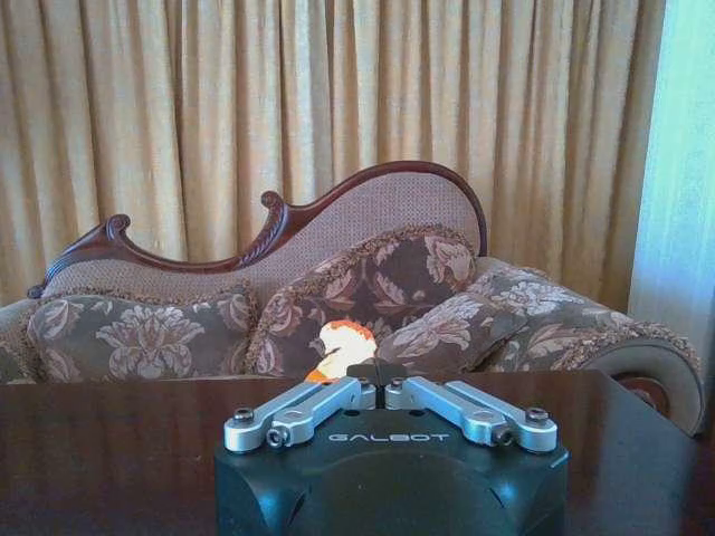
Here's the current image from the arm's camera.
I want the one farther from the camera, the point at <296, 225> or the point at <143, 450>.
Answer: The point at <296, 225>
What's the distance from my viewpoint to the point at <352, 299>?
Answer: Roughly 139 cm
How far off is the point at <533, 37> from whoever took this picture?
Answer: Roughly 207 cm
What's the distance from my viewpoint to the point at <303, 249>?
Answer: Roughly 160 cm
Would you say the point at <44, 336> sits under 74 cm away from the camera? Yes or no?
Answer: No
For the log: distance between the point at <296, 225> and the point at <352, 299>?
Answer: Roughly 42 cm
Range to the point at <50, 324>?
Answer: Roughly 133 cm
